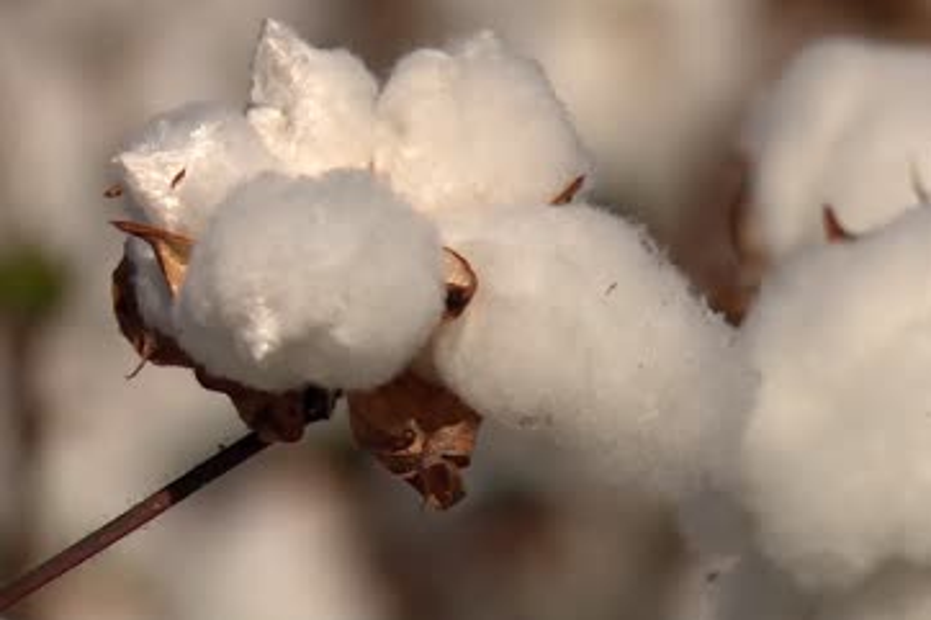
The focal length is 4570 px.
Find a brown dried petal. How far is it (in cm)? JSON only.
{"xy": [417, 436], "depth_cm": 66.8}
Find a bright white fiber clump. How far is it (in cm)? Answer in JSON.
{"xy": [927, 402], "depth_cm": 78.2}
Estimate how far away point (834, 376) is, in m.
0.78
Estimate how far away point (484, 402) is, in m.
0.66
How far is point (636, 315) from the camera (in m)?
0.66
